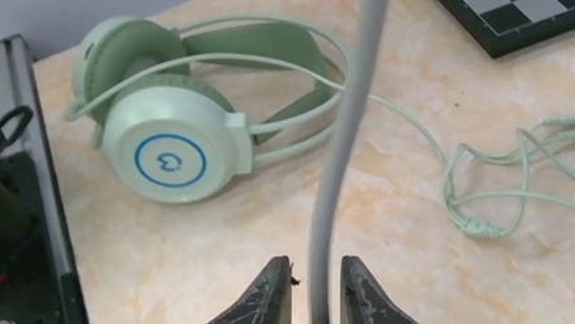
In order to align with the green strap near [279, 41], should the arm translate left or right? left
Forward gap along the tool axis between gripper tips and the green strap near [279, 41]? 35 centimetres
